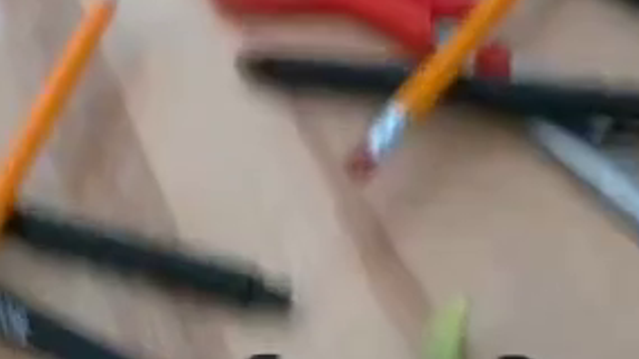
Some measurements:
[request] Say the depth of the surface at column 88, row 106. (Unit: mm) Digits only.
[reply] 221
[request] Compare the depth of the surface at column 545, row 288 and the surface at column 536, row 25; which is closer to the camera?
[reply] surface at column 545, row 288
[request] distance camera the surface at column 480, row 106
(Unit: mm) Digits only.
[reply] 191
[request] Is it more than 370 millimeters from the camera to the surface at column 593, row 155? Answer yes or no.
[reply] No.
